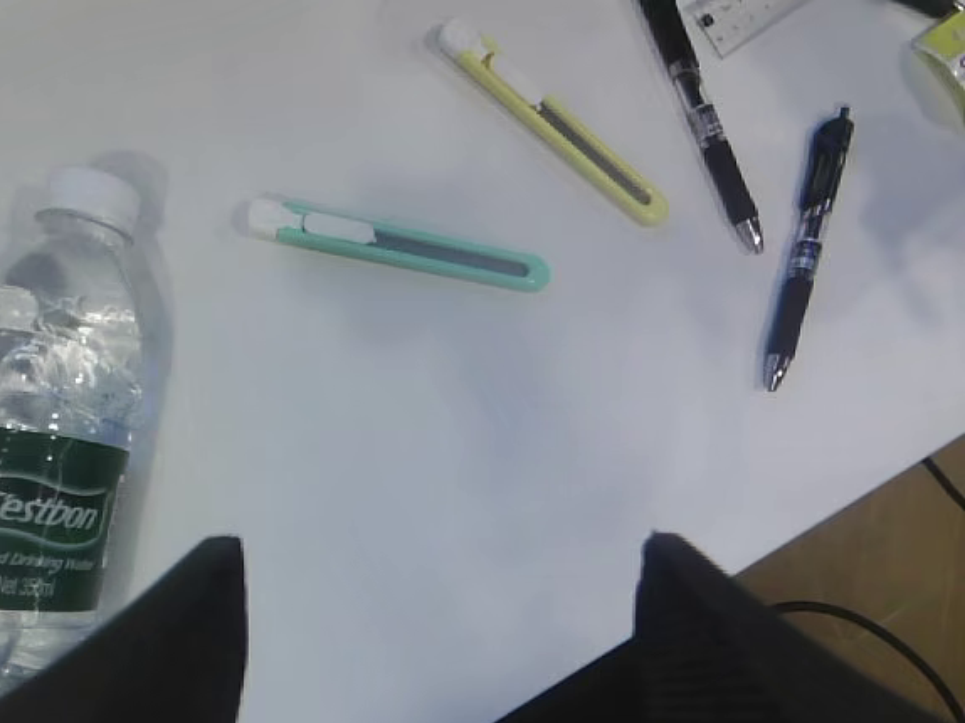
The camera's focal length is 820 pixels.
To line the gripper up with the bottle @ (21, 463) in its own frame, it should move 128 millimeters to the left and 44 millimeters down.
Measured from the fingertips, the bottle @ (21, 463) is 186 millimeters away.
